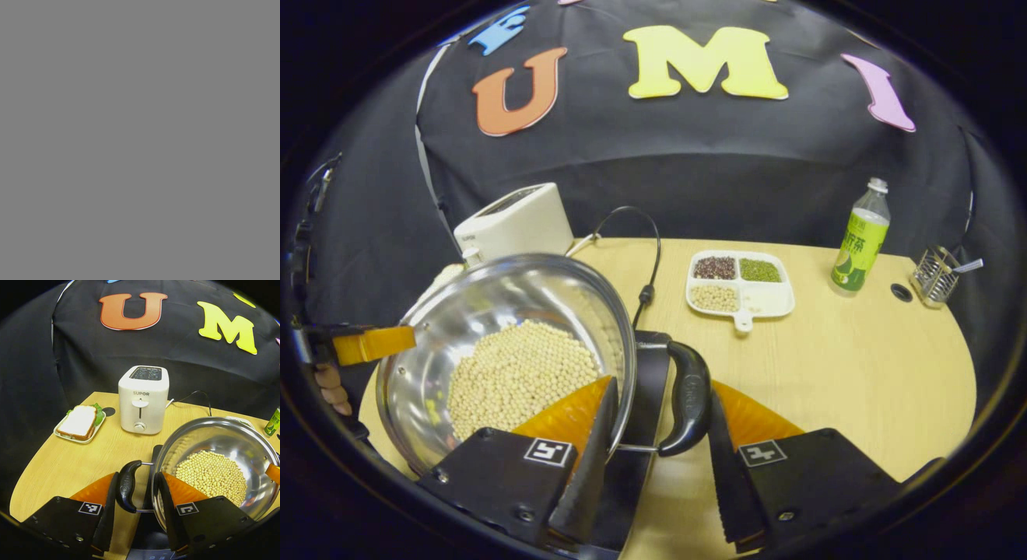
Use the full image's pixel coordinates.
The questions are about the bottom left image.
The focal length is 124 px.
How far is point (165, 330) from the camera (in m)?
0.386
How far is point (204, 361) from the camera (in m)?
0.452
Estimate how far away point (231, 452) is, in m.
0.211
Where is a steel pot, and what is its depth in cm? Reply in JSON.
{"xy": [217, 462], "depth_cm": 20.4}
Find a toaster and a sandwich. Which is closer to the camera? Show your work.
Toaster: pixel (143, 398), depth ≈ 26.3 cm
Sandwich: pixel (78, 422), depth ≈ 31.2 cm
Comparison: 26.3 < 31.2
Closer: toaster
